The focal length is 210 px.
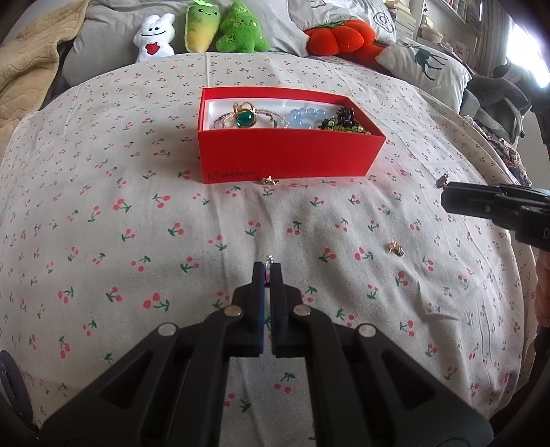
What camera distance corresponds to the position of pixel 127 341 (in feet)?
0.304

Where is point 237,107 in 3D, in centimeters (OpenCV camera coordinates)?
(-2.6, -10.0, 17.3)

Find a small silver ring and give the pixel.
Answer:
(270, 259)

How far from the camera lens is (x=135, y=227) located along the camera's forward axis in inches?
5.49

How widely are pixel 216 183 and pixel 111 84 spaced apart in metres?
0.364

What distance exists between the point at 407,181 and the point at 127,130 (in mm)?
362

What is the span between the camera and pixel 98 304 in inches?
3.97

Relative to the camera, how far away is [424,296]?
0.416ft

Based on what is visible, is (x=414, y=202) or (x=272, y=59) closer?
(x=414, y=202)

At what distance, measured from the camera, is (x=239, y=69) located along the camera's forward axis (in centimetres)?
33.3

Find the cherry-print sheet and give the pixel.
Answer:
[102,154]

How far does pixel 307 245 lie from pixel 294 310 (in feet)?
0.269

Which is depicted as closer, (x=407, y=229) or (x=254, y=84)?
(x=407, y=229)

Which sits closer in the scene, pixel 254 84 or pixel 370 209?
pixel 370 209

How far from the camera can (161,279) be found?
12.2 cm

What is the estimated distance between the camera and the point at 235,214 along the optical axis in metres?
0.163

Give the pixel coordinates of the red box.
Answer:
(288, 161)

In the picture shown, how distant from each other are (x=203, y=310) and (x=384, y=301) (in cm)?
12.6

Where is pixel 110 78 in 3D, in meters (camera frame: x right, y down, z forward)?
(-0.317, -0.281, 0.274)

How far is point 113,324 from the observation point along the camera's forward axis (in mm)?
96
